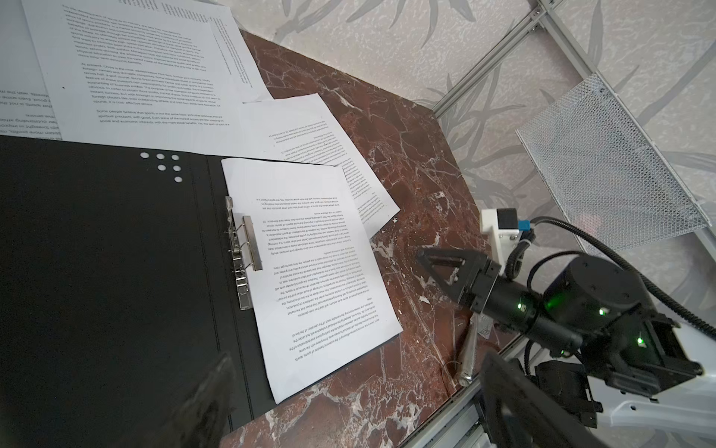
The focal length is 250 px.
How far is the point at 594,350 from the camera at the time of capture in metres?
0.291

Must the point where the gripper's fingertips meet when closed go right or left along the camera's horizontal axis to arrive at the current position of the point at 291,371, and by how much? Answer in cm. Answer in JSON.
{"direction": "left", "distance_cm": 7.6}

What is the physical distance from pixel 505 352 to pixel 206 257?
25.09 inches

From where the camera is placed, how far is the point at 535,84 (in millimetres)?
714

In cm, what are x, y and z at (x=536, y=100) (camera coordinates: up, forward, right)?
(32.5, 71.2, 51.3)

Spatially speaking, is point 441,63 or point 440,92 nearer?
point 441,63

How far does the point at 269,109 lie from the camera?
1.452 feet

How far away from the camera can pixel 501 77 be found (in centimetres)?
78.0

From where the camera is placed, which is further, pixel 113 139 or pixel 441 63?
pixel 441 63

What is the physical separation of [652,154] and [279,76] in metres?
0.793

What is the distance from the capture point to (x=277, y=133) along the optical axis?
43.2 cm

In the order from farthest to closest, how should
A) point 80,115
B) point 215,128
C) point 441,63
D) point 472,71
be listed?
point 472,71 → point 441,63 → point 215,128 → point 80,115

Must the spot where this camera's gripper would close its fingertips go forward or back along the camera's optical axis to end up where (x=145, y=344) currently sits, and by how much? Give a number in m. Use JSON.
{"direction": "forward", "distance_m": 0.139}

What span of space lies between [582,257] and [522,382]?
0.906 feet

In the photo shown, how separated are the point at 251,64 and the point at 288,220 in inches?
11.68

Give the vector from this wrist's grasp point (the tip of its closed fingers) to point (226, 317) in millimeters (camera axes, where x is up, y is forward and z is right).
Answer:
(-48, 185, -144)

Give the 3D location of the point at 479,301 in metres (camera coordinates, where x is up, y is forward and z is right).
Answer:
(-0.091, 0.310, 0.152)

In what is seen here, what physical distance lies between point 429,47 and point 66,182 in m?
0.790

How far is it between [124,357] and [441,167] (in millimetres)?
758

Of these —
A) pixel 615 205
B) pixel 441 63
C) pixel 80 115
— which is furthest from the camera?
pixel 441 63

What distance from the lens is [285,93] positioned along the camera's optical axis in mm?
484

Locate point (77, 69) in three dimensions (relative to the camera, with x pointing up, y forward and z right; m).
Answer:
(0.168, 0.291, -0.325)

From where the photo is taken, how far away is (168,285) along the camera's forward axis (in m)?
0.260

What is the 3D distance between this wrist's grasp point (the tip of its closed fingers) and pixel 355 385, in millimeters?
287

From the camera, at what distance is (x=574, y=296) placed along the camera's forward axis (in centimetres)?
25.3

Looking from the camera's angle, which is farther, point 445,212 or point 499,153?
point 499,153

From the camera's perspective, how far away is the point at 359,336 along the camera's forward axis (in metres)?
0.367
